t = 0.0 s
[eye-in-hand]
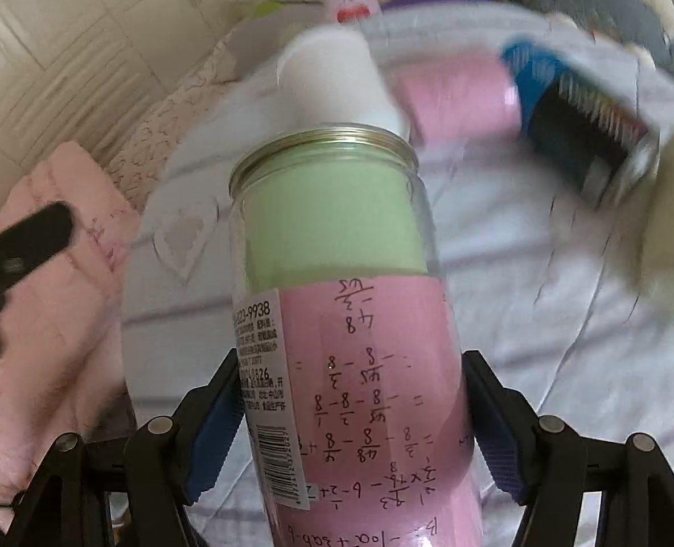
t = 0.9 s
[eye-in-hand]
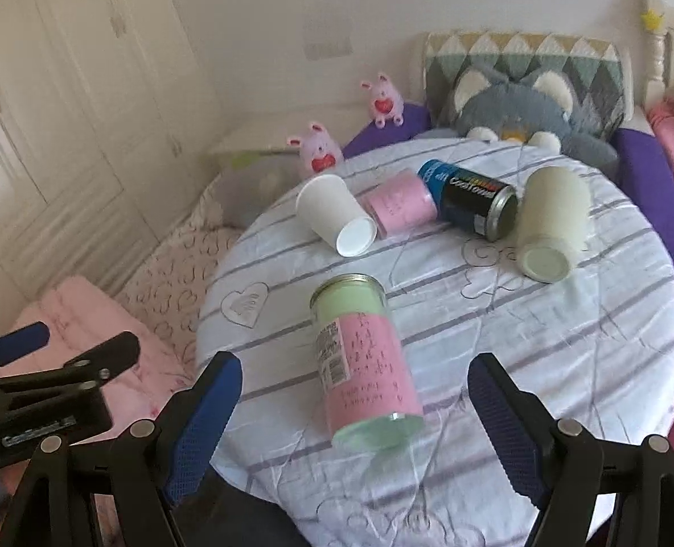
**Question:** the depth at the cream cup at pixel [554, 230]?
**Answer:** 10.5 inches from the camera.

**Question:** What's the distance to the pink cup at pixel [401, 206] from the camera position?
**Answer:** I'd estimate 14.8 inches.

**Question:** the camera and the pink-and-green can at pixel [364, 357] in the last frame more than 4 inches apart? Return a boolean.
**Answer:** true

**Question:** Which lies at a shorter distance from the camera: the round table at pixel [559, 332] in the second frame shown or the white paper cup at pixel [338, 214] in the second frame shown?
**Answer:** The round table is closer to the camera.

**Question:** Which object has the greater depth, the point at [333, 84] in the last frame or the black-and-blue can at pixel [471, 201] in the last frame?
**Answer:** The point at [333, 84] in the last frame is the farther one.

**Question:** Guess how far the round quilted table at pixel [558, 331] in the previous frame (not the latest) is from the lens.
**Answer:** Around 6.1 inches.

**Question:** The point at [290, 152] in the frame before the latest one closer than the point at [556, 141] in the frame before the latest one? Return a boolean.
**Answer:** true

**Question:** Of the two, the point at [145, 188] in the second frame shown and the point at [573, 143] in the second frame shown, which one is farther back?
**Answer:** The point at [145, 188] in the second frame shown, it's more distant.

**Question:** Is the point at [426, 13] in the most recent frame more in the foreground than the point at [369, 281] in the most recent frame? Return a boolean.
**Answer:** false

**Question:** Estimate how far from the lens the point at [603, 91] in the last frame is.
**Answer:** I'd estimate 27.5 inches.

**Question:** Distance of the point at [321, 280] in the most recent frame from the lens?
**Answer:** 15.3 inches from the camera.

